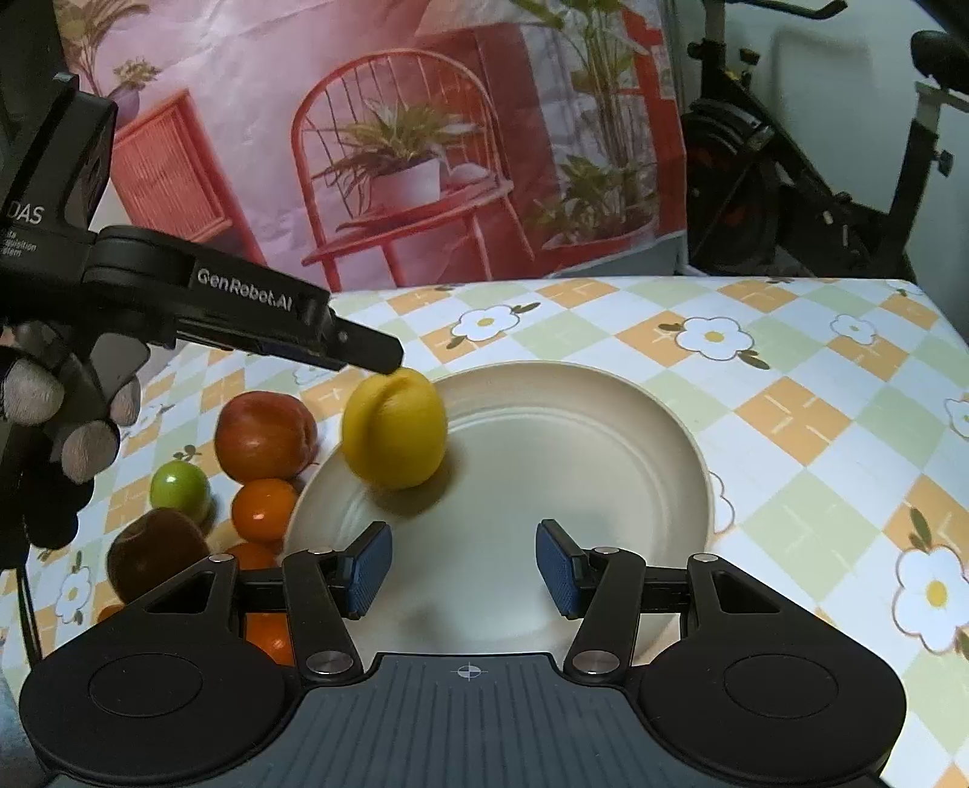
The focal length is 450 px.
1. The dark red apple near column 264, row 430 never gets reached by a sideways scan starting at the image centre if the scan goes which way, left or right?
right
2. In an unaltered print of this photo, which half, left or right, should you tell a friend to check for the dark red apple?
left
